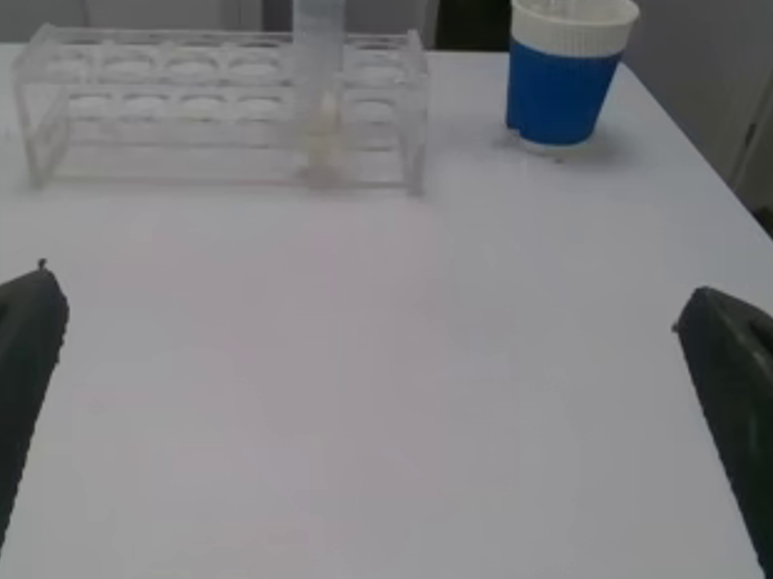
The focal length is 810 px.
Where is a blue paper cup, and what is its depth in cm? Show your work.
Position in the image: (567, 48)
Edge pixels: (511, 64), (616, 70)
Apparent size = sqrt((616 - 511)^2 + (70 - 64)^2) = 105 px
Actual size: about 6.4 cm
Distance = focal length * actual size / apparent size = 810 * 6.4 / 105 = 49.4 cm
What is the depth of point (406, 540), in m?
0.298
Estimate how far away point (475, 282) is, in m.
0.422
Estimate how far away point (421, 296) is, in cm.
41.2
